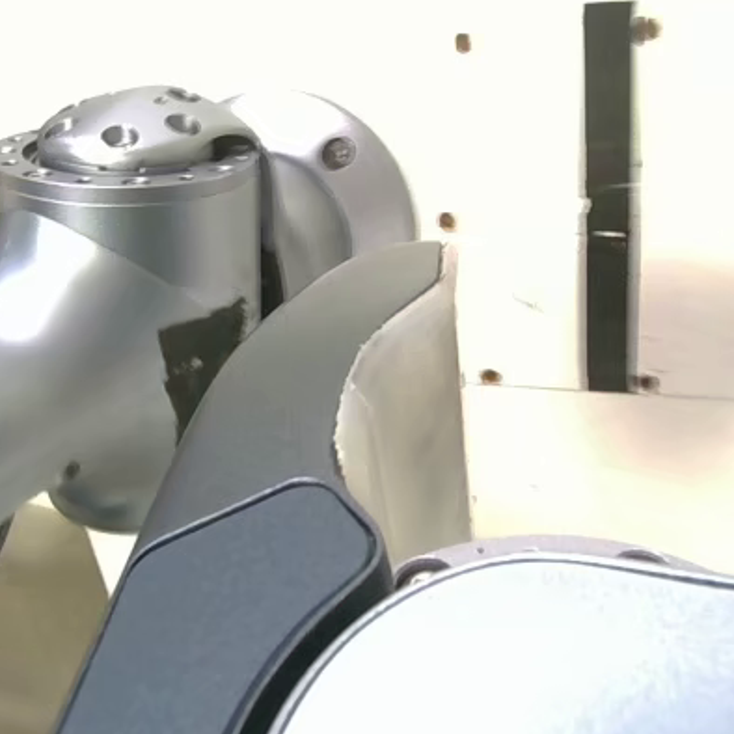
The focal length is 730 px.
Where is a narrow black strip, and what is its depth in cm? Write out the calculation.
Position in the image: (610, 177)
Endpoints: (609, 2), (612, 390)
Span in the image = √((612 − 609)² + (390 − 2)²) = 388 px
Real span ≈ 14.8 cm
Distance from the camera = focal length × real span ÷ span in the image = 730 × 14.8 ÷ 388 = 27.8 cm
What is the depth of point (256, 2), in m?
0.268
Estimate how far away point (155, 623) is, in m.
0.063
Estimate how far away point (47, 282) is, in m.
0.179
